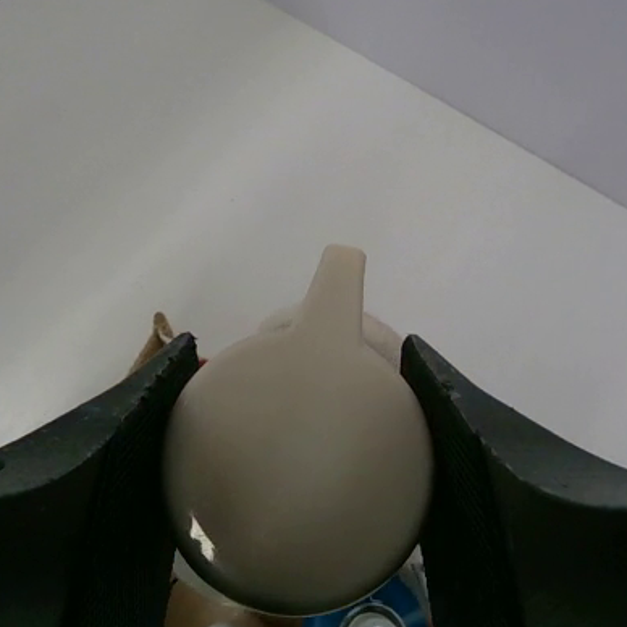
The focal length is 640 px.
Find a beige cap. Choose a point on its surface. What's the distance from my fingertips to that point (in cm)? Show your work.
Where the fingertips would meet: pixel (299, 345), depth ≈ 14.9 cm
Beige cap: pixel (299, 456), depth ≈ 10.2 cm
Forward = object depth - fingertip depth = 10.2 - 14.9 = -4.7 cm
Right of the fingertips ≈ 0.1 cm
Down from the fingertips ≈ 1.2 cm
Total distance = √(forward² + right² + down²) = √((-4.7)² + 0.1² + 1.2²) = 4.9 cm
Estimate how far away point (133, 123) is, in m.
0.560
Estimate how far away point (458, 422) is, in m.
0.096
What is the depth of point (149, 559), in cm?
10.1
